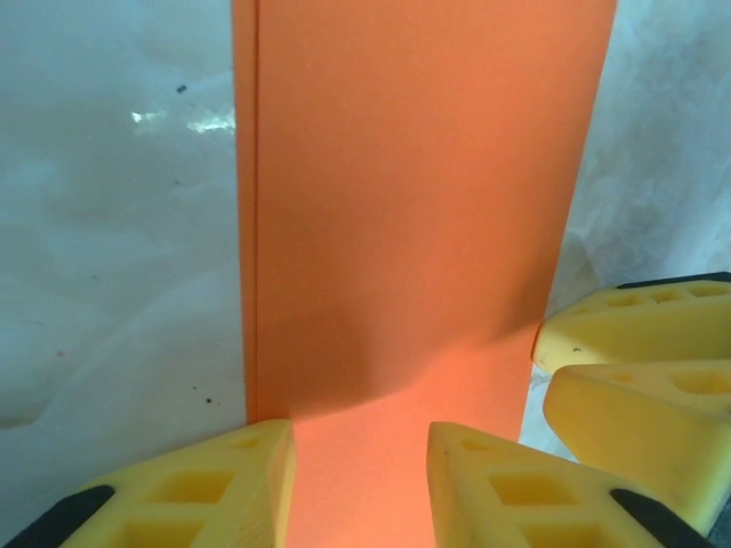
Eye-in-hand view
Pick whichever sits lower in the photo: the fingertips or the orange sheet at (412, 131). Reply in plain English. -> In the photo, the fingertips appear lower than the orange sheet at (412, 131).
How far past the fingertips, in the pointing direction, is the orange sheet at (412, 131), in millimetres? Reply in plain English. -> Along the gripper's pointing direction, the orange sheet lies ahead of the fingertips by 21 millimetres.
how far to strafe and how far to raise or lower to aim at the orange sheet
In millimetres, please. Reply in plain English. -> The gripper is lined up with the orange sheet once it moves 10 millimetres to the right and 59 millimetres up.
